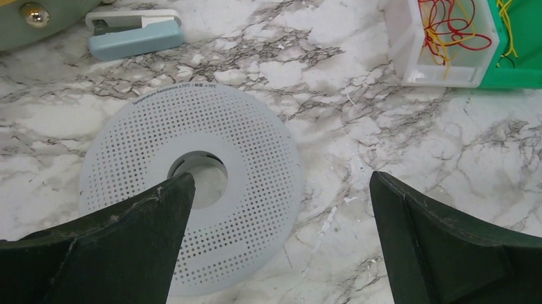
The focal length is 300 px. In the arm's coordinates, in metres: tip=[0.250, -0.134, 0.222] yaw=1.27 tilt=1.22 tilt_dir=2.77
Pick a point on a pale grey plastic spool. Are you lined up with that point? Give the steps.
Pale grey plastic spool: pixel (191, 117)
Spot straight below the gripper: (258, 211)
Error right in the image: about -0.069 m
Error up in the image: about 0.087 m
Image right, in the arm's axes = (cos(yaw), sin(yaw)) = (cos(1.27), sin(1.27)) = (0.296, 0.955)
Image up, in the arm's axes = (-sin(yaw), cos(yaw)) = (-0.955, 0.296)
Move = error right * image right + error up * image up = -0.069 * (0.296, 0.955) + 0.087 * (-0.955, 0.296) = (-0.104, -0.040) m
Goal = tip + move = (0.250, -0.134) + (-0.104, -0.040) = (0.146, -0.174) m
Length of the move = sqrt((-0.104)^2 + (-0.040)^2) = 0.111 m
Lined up (within 0.02 m)? 0.111 >= 0.02, so no
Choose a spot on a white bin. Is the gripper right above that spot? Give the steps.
White bin: pixel (419, 72)
Spot straight below the gripper: (258, 211)
Error right in the image: about 0.205 m
Error up in the image: about 0.185 m
Image right, in the arm's axes = (cos(yaw), sin(yaw)) = (cos(1.27), sin(1.27)) = (0.296, 0.955)
Image up, in the arm's axes = (-sin(yaw), cos(yaw)) = (-0.955, 0.296)
Move = error right * image right + error up * image up = 0.205 * (0.296, 0.955) + 0.185 * (-0.955, 0.296) = (-0.116, 0.251) m
Goal = tip + move = (0.250, -0.134) + (-0.116, 0.251) = (0.134, 0.117) m
Length of the move = sqrt((-0.116)^2 + 0.251^2) = 0.277 m
Lined up (within 0.02 m)? 0.277 >= 0.02, so no
